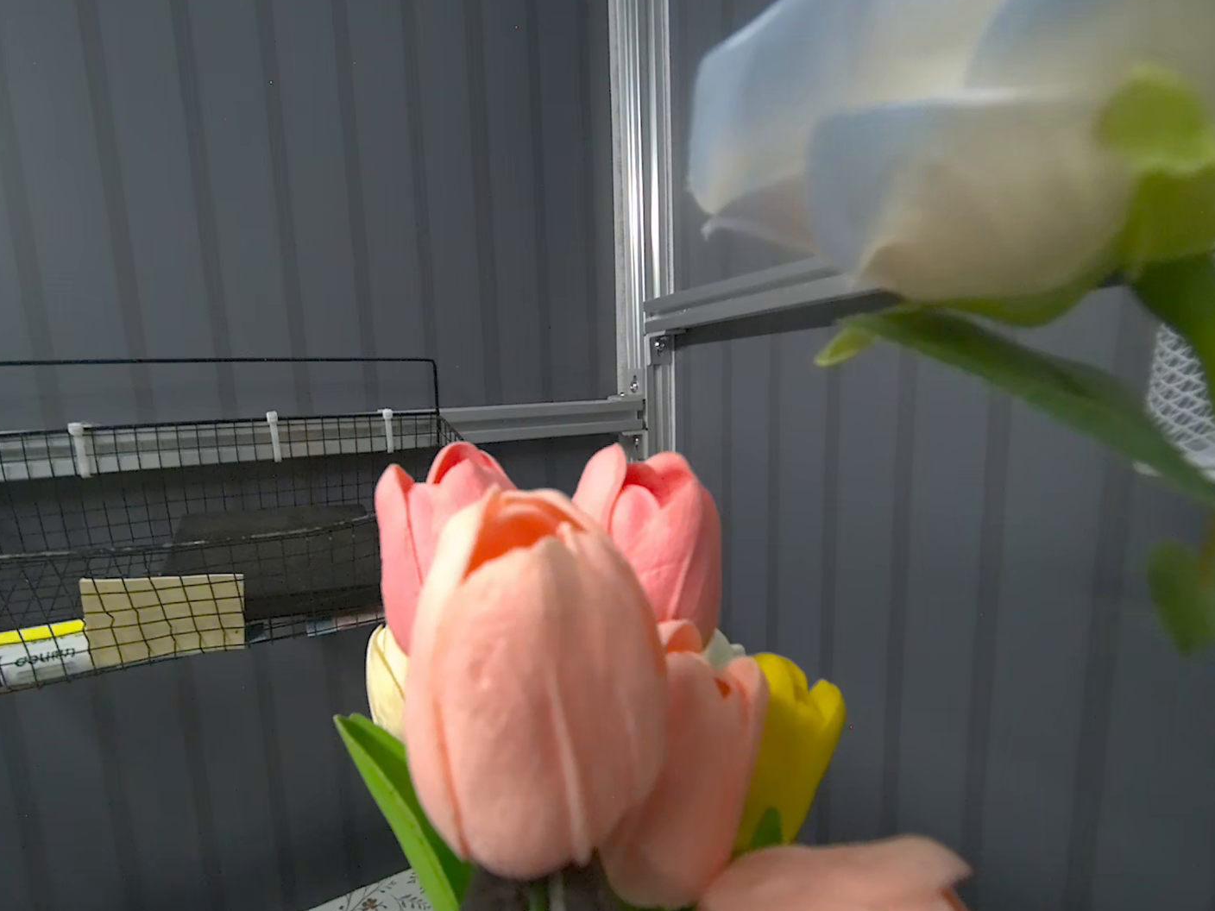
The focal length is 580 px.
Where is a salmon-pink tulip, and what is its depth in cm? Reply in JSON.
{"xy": [533, 700], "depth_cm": 7.0}
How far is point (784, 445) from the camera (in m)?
0.481
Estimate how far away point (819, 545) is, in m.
0.461
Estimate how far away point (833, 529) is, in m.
0.448
